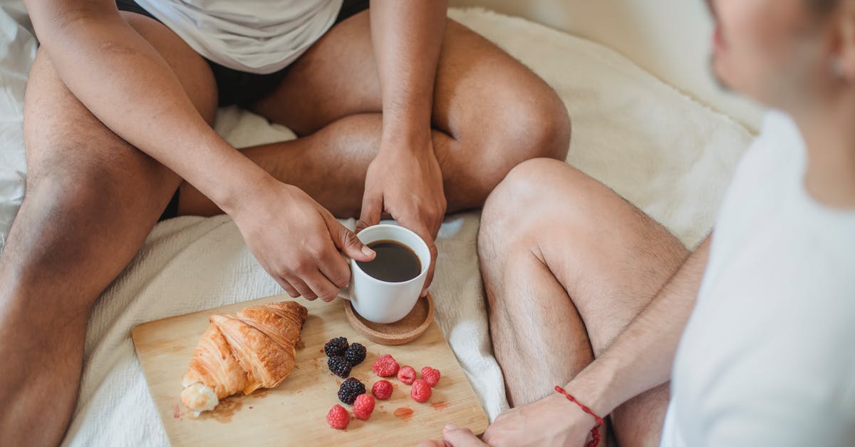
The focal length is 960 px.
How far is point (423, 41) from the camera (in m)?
1.135
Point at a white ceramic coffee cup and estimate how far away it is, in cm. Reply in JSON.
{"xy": [384, 291], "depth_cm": 93.0}
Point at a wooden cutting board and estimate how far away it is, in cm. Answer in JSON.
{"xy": [304, 387], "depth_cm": 95.5}
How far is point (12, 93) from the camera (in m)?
1.091
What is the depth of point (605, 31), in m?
1.463
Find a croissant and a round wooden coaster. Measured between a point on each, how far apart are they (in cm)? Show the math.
Croissant: at (243, 353), depth: about 93.0 cm
Round wooden coaster: at (397, 327), depth: about 101.3 cm
Gap across the image: about 14.7 cm
Depth gap = 101.3 - 93.0 = 8.3 cm
Distance = sqrt(gap across the image^2 + depth gap^2) = sqrt(14.7^2 + 8.3^2) = 16.9 cm
